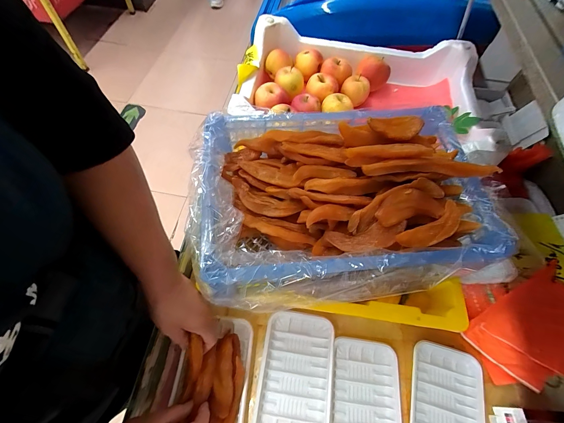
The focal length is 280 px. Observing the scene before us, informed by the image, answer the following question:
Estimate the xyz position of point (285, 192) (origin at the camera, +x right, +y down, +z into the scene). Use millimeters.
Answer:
(6, -30, 431)

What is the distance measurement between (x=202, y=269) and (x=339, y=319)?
291 mm

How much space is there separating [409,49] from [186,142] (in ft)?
4.965

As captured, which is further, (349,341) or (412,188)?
(349,341)

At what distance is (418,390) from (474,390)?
0.083 meters

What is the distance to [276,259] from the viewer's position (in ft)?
1.058

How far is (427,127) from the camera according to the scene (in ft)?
1.442

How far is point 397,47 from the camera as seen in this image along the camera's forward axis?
25.31 inches

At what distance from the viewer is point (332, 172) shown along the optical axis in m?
0.432

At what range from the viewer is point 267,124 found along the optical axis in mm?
456

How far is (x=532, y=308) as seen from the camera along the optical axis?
0.451m

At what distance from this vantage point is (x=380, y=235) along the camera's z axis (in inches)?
14.19

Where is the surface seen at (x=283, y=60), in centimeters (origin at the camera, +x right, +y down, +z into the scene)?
(0.5, -37.7, 68.5)

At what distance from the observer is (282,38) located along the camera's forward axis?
26.37 inches

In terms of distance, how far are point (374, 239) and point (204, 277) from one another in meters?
0.217

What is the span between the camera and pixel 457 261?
1.054ft

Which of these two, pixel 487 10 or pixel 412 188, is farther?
pixel 487 10

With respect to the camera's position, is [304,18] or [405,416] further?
[304,18]

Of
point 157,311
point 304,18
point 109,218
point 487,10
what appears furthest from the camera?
point 304,18

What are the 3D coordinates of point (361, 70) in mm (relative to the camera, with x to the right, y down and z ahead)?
(183, -326, 634)

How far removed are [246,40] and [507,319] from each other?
2094mm

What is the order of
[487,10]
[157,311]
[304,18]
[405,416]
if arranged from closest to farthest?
[157,311]
[405,416]
[487,10]
[304,18]

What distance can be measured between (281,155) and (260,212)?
0.362 feet
